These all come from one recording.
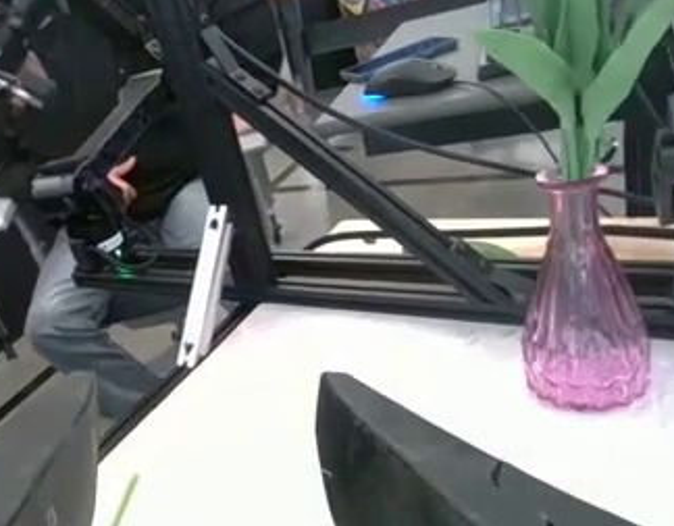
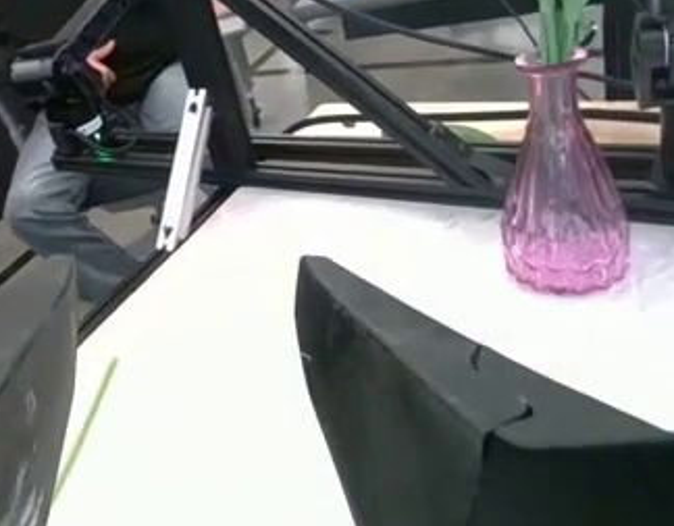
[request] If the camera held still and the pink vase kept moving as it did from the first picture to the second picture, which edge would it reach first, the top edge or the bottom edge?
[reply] The top edge
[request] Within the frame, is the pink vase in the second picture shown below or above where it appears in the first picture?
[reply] Above
